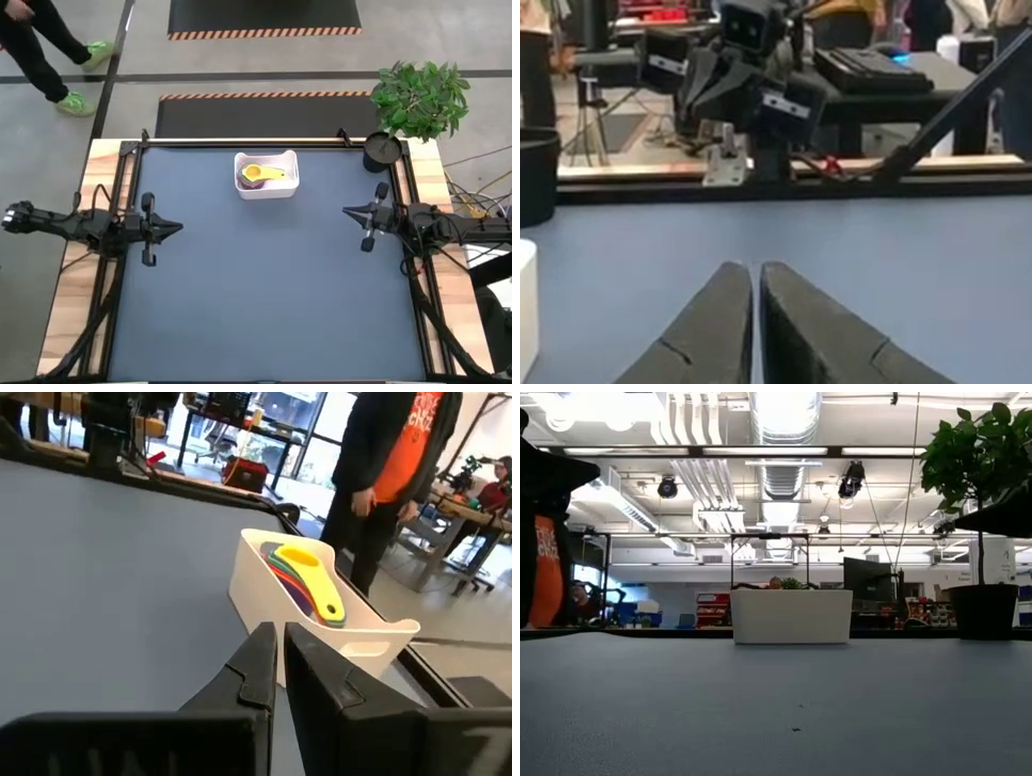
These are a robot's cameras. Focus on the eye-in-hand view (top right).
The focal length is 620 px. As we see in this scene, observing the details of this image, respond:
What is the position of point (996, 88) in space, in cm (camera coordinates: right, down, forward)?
(23.8, -11.4, 70.7)

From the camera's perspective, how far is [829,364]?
0.07m

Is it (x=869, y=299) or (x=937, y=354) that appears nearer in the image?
(x=937, y=354)

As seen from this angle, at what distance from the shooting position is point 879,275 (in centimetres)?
58.1

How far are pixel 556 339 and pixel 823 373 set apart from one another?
17.78 inches

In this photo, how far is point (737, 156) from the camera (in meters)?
0.83

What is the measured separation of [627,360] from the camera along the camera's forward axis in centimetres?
44.4

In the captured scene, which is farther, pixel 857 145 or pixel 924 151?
pixel 857 145

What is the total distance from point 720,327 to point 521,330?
14.81 inches

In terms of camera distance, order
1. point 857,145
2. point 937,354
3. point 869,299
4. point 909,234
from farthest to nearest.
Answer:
point 857,145 > point 909,234 > point 869,299 > point 937,354

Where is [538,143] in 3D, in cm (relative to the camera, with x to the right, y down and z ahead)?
(-27.9, -5.7, 69.3)

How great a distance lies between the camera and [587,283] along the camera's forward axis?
56.5 cm

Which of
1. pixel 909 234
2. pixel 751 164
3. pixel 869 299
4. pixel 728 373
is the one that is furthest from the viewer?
pixel 751 164

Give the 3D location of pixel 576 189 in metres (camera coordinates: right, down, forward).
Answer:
(-0.267, -0.004, 0.797)

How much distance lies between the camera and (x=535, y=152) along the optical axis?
26.97 inches

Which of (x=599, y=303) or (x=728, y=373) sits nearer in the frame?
(x=728, y=373)

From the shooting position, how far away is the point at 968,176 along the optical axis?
0.82m

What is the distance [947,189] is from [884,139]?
39.0cm

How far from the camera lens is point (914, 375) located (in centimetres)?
6.8

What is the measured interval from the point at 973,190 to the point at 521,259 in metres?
0.56

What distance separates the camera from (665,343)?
73 mm

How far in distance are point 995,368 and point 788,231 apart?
289 mm
